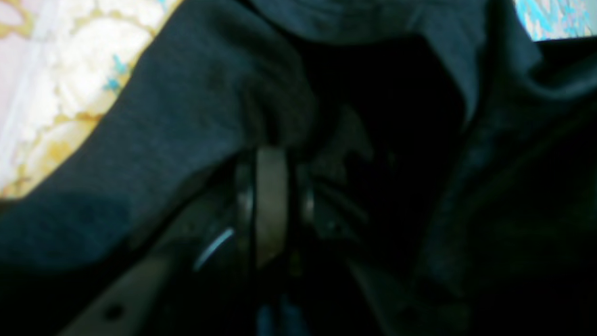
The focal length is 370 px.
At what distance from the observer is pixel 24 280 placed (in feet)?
0.235

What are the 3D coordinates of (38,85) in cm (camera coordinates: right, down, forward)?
(-6.0, -1.9, 8.1)

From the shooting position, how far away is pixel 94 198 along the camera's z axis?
8.3cm

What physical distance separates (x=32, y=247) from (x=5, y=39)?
0.150 ft

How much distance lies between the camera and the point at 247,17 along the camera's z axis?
11.2 cm

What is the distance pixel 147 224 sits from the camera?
0.089 m

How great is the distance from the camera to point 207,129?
10.3 cm

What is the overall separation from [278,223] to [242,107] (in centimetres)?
3.8

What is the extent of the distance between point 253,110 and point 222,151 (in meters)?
0.017

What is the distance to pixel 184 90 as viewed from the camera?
0.101 m

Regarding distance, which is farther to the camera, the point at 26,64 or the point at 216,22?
the point at 216,22

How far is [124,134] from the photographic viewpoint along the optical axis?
9.0 centimetres

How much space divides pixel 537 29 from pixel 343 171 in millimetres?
210

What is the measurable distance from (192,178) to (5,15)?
0.179 feet

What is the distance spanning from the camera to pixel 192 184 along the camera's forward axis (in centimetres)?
9.8

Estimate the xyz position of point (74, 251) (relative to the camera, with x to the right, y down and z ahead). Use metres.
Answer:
(-0.051, 0.019, 0.078)

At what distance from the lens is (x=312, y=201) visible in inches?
3.61

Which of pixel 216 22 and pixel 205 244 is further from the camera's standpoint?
pixel 216 22

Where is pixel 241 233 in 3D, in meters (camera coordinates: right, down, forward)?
(-0.014, 0.016, 0.085)
